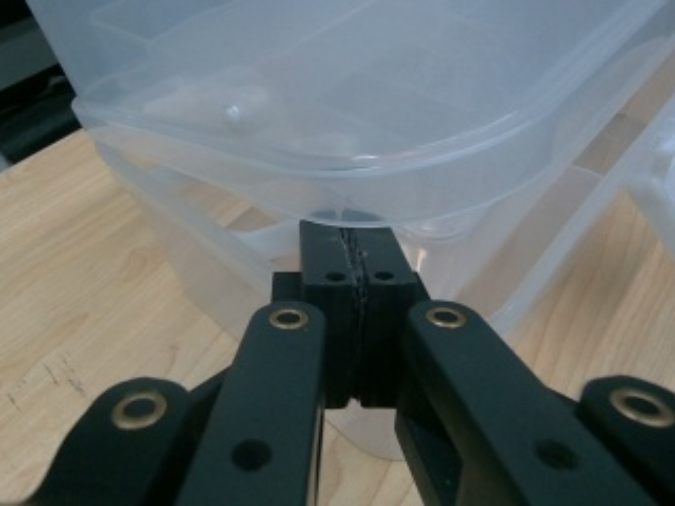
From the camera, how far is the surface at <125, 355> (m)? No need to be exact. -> The camera is 0.23 meters from the surface at <125, 355>.
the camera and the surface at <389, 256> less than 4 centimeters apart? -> No
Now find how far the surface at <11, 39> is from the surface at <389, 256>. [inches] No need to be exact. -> My estimate is 65 inches.
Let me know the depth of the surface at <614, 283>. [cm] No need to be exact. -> 25 centimeters.
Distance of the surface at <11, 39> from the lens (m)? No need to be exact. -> Estimated at 1.27 meters.
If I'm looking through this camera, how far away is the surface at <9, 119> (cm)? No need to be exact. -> 166 centimeters.
